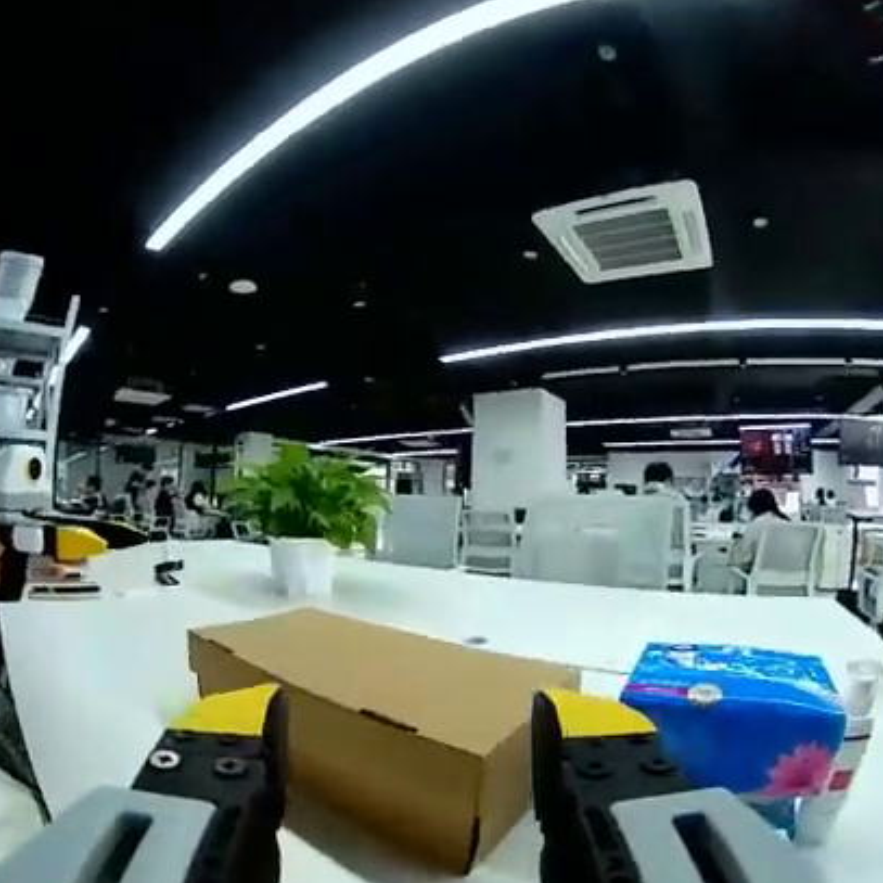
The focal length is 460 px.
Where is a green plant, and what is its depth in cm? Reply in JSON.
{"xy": [302, 495], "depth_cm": 93.7}
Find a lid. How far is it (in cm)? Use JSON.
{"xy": [456, 695], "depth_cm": 26.8}
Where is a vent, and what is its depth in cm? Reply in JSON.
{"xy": [645, 231], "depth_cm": 198.8}
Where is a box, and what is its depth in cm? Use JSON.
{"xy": [408, 723], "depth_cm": 22.7}
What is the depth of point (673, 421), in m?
5.045
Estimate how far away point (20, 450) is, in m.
0.336
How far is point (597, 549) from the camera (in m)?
1.182
